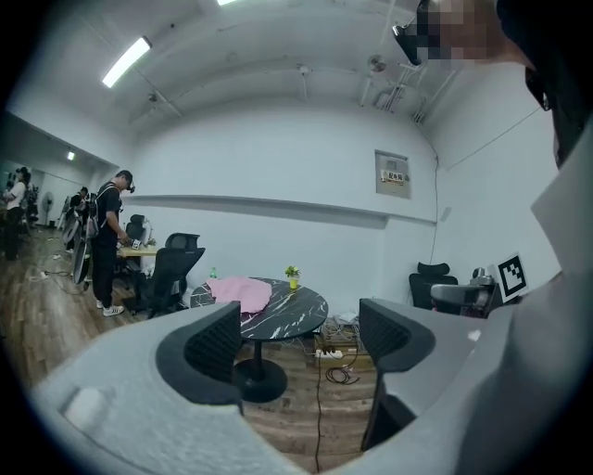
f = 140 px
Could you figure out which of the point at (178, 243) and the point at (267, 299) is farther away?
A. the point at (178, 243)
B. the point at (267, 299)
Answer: A.
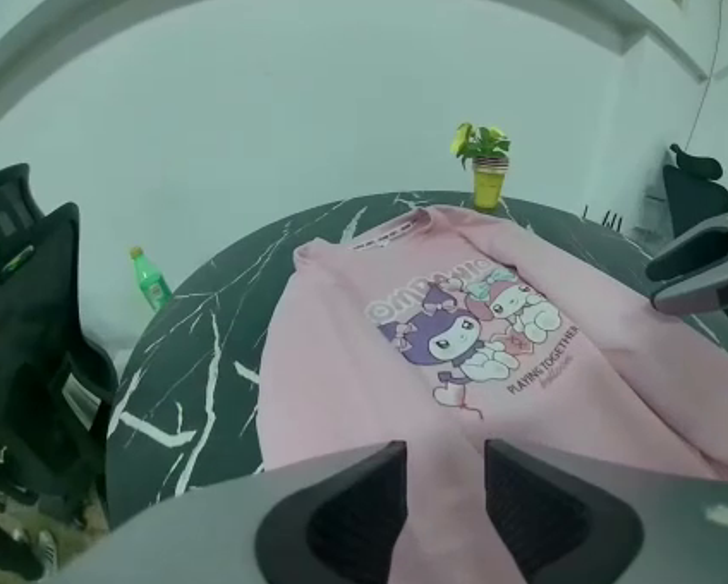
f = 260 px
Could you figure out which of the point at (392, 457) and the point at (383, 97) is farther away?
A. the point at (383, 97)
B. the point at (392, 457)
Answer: A.
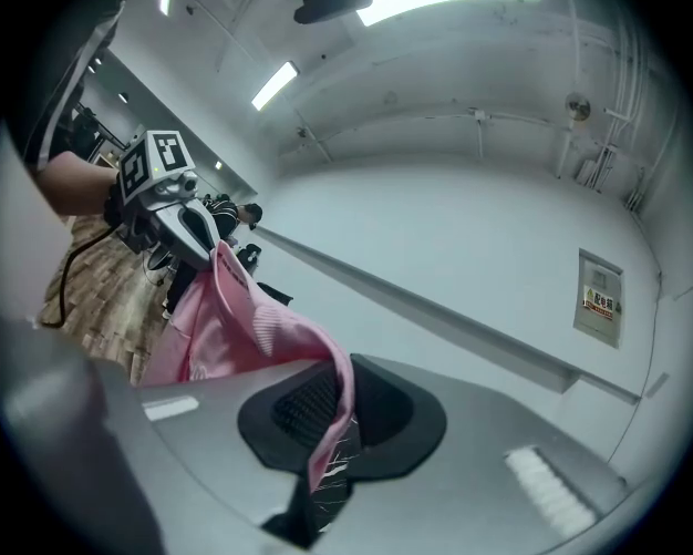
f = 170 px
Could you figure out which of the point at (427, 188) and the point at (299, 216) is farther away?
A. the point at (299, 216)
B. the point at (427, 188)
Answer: A.
